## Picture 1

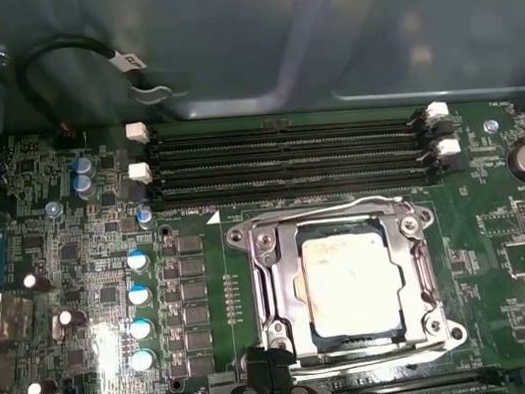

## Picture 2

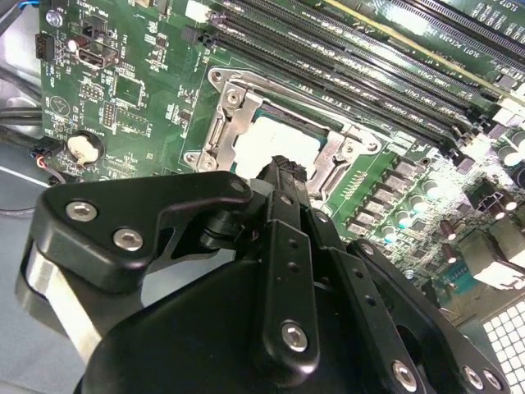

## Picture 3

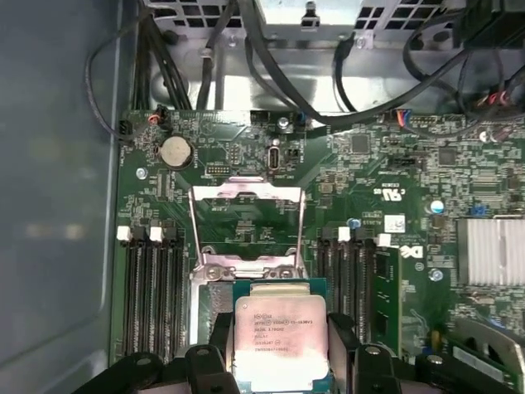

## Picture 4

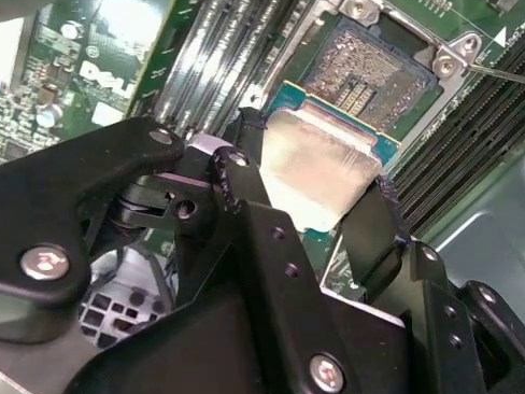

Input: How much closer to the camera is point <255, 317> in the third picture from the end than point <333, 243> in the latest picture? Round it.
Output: 18 cm
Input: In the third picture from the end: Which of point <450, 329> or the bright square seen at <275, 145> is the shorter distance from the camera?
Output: point <450, 329>
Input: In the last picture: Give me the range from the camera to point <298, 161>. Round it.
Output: 14 cm
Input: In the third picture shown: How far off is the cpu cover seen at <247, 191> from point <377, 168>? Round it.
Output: 9 cm
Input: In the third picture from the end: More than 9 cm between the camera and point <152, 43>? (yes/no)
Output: yes
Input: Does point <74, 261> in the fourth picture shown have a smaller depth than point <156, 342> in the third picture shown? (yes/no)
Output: yes
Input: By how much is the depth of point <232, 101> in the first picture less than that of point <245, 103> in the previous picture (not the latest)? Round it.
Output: 4 cm
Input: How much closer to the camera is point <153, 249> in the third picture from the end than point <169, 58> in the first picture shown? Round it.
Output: 9 cm
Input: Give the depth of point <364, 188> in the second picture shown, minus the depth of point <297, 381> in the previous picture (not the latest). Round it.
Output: 5 cm
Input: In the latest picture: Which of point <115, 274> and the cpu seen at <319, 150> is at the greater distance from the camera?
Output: point <115, 274>
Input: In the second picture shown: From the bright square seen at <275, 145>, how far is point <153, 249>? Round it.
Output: 12 cm
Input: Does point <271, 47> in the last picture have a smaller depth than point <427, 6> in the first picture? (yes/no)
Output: no
